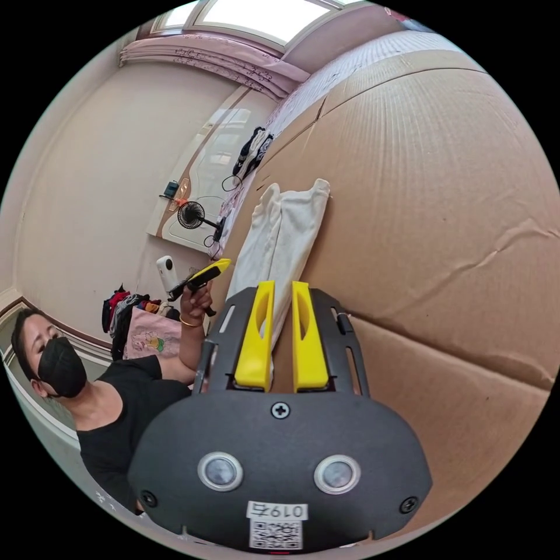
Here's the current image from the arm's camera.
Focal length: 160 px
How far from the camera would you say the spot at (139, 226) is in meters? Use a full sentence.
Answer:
The camera's distance to the spot at (139, 226) comes out to 1.52 meters.
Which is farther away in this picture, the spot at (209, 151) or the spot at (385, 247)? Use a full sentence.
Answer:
Between the spot at (209, 151) and the spot at (385, 247), the more distant from the lens is the spot at (209, 151).
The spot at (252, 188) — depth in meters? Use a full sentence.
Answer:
The spot at (252, 188) has a depth from the camera of 0.94 meters.
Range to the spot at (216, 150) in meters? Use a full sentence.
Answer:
The camera is separated from the spot at (216, 150) by 1.56 meters.
